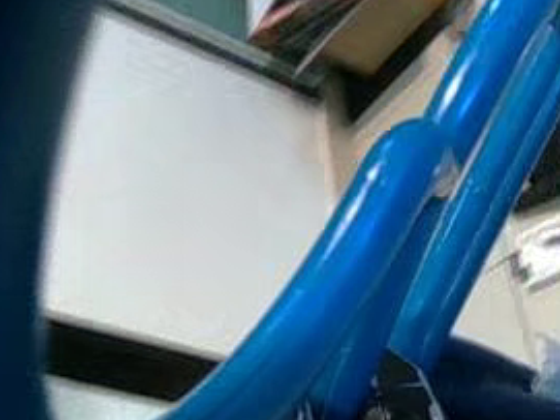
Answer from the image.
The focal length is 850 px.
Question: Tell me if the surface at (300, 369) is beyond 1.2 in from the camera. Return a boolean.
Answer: True

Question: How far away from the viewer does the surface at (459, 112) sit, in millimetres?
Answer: 88 mm

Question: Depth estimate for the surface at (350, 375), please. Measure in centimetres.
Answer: 8.6 cm

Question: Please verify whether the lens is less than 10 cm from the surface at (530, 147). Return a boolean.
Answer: False

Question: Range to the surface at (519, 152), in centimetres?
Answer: 12.7 cm

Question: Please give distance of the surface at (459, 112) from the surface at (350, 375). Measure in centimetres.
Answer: 3.0 cm

